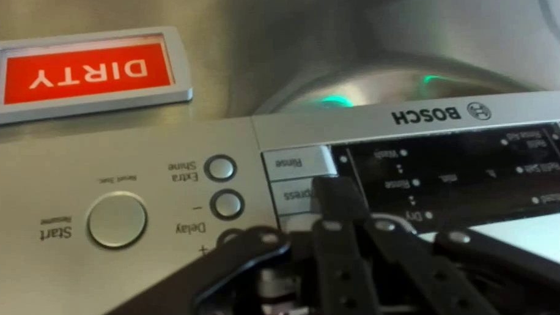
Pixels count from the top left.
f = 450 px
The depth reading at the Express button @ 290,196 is 17.6cm.
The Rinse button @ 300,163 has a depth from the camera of 18.5cm.
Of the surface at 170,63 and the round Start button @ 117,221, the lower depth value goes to the round Start button @ 117,221.
